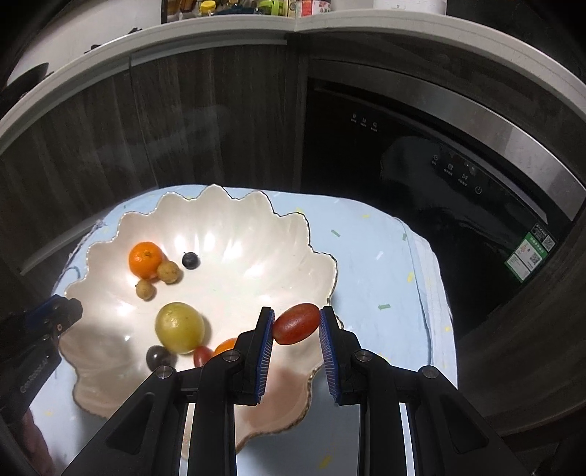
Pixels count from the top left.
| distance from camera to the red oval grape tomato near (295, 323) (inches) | 4.5 |
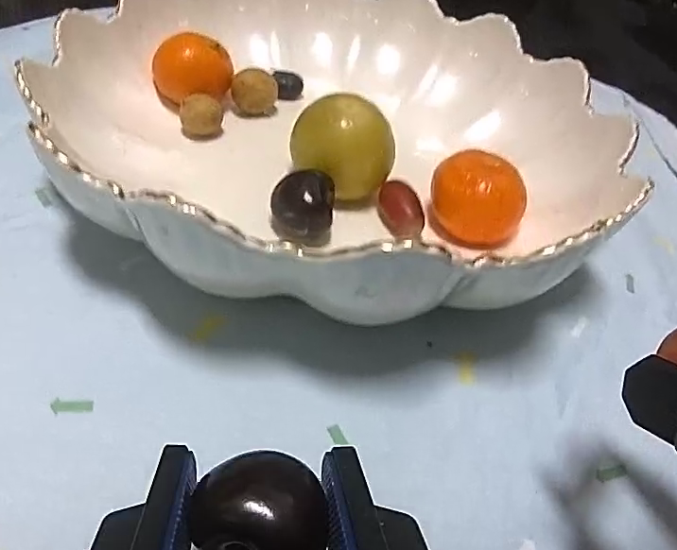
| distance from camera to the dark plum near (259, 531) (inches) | 3.9 |
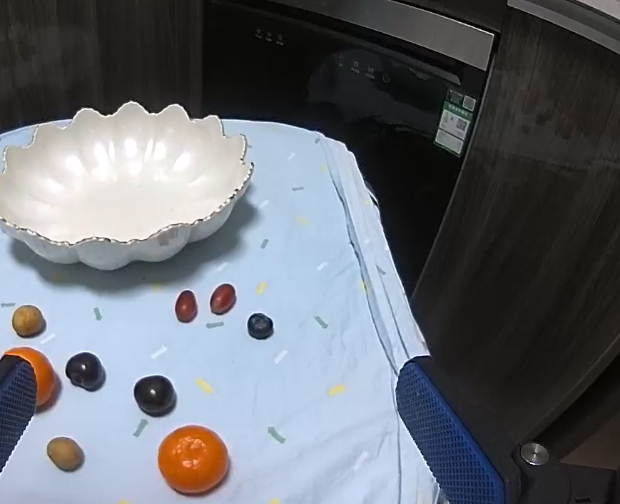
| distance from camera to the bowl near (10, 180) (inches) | 15.6 |
